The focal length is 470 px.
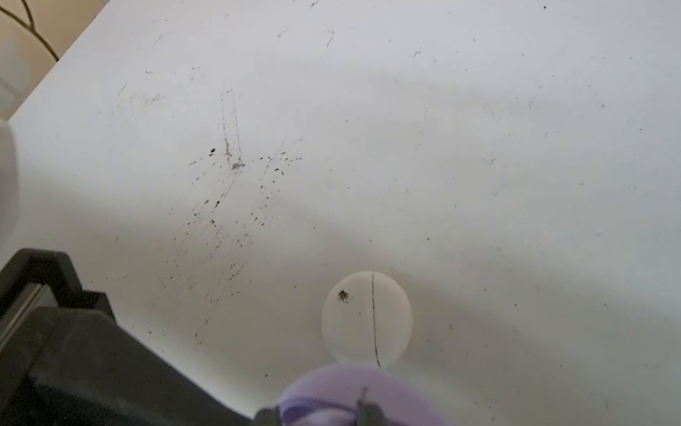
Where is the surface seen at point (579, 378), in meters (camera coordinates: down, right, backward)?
(0.070, 0.109, -0.231)

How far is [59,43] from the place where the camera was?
60.2 centimetres

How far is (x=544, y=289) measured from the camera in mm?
252

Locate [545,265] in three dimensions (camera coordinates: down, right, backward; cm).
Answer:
(2.4, 10.7, -25.7)

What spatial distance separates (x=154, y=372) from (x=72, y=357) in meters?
0.020

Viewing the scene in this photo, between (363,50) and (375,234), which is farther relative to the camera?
(363,50)

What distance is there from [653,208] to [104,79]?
49.6 centimetres

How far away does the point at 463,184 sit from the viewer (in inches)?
11.53

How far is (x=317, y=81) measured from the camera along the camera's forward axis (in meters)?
0.375

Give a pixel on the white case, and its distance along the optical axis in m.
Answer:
(367, 319), 0.253 m

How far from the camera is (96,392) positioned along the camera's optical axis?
0.366 ft

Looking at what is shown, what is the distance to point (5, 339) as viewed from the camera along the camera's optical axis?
12.2 centimetres

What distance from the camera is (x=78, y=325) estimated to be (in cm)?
11.9

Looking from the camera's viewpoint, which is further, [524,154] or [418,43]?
[418,43]

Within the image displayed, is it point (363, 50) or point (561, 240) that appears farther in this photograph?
point (363, 50)

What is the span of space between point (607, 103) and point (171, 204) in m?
0.309

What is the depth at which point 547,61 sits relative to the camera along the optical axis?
31.1 centimetres

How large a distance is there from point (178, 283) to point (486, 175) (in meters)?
0.217
